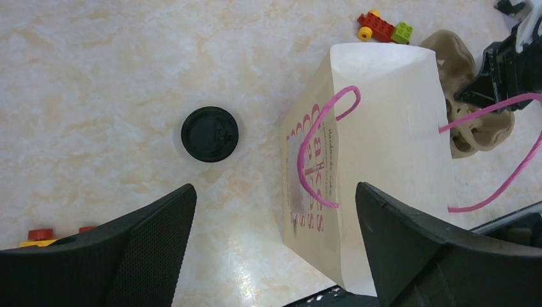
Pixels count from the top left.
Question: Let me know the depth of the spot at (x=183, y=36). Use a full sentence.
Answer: Judging by eye, the spot at (x=183, y=36) is 20.1 in from the camera.

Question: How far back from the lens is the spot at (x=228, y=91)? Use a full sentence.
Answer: The estimated depth of the spot at (x=228, y=91) from the camera is 19.9 in.

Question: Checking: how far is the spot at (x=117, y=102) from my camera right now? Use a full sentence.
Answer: The scene depth at the spot at (x=117, y=102) is 18.3 in.

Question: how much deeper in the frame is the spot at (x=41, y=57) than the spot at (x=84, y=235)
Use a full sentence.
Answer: The difference in camera distance, the spot at (x=41, y=57) minus the spot at (x=84, y=235), is 14.7 in.

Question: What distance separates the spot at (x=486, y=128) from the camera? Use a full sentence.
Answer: Seen from the camera, the spot at (x=486, y=128) lies at a depth of 19.1 in.

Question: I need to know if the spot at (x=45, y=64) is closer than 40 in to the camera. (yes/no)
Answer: Yes.

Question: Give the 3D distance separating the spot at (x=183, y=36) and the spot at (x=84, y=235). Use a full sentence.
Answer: A string stretched from the spot at (x=183, y=36) to the spot at (x=84, y=235) would measure 19.9 in.

